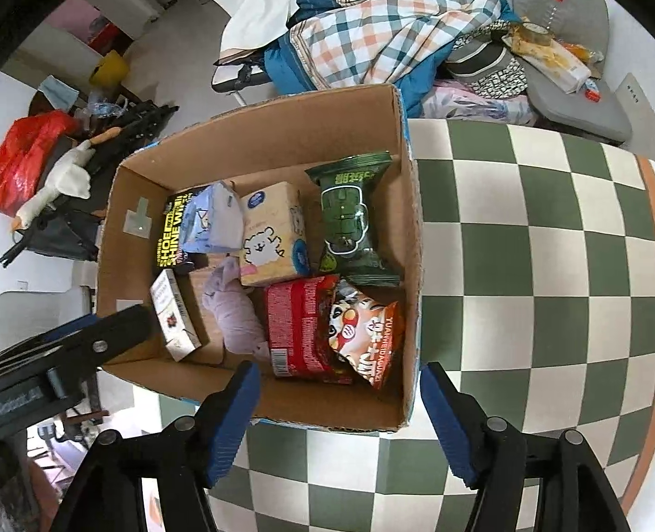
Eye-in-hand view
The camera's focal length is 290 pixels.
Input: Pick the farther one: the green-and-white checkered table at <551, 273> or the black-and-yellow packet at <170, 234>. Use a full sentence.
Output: Of the green-and-white checkered table at <551, 273> and the black-and-yellow packet at <170, 234>, the one sitting further away is the black-and-yellow packet.
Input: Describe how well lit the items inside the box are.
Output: The items inside the box are evenly lit and clearly visible.
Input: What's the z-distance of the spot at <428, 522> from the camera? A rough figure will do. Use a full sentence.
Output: The spot at <428, 522> appears at a camera distance of 21 centimetres.
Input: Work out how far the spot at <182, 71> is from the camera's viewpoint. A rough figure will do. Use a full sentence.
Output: The spot at <182, 71> appears at a camera distance of 158 centimetres.
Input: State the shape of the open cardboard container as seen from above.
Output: roughly rectangular
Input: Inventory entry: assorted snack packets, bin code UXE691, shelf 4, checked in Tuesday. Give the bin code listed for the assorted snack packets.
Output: UXE691
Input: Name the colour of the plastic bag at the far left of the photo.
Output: red
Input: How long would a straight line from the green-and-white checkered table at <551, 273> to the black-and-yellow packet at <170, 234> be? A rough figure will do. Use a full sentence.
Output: As the crow flies, the green-and-white checkered table at <551, 273> to the black-and-yellow packet at <170, 234> is 44 centimetres.
